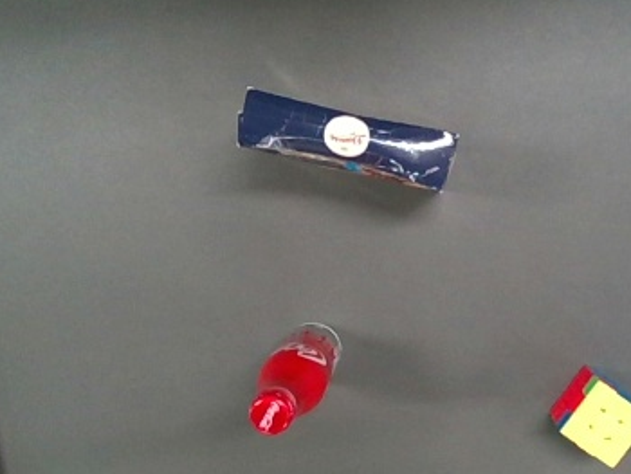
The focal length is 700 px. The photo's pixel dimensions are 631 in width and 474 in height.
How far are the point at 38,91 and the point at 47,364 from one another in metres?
0.253

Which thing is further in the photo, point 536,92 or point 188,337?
point 188,337

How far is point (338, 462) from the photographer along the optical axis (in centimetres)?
64.8

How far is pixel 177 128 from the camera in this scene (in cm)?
64.6

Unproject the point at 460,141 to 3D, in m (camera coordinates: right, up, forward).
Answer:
(0.129, 0.084, 0.609)

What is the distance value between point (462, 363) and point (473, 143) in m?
0.199

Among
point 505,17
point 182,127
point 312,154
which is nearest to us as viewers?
point 312,154

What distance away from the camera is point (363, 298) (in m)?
0.633

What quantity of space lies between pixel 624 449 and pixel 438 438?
0.546ft

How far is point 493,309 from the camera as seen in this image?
0.616 metres

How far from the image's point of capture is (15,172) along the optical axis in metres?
0.672

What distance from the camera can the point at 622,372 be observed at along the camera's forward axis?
1.974 feet

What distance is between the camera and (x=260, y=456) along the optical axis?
65.9 centimetres

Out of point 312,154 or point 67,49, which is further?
point 67,49

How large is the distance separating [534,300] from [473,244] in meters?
0.076

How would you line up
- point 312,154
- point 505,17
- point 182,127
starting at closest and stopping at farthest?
point 312,154 < point 505,17 < point 182,127

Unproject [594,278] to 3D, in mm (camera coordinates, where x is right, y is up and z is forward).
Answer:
(250, -37, 600)

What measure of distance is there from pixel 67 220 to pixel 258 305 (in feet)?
0.628

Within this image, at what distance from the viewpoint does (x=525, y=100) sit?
23.56 inches

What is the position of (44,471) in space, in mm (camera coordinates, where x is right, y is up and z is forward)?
(-260, -227, 691)

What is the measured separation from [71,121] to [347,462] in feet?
1.318

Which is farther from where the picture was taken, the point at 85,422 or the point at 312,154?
the point at 85,422

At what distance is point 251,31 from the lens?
630mm
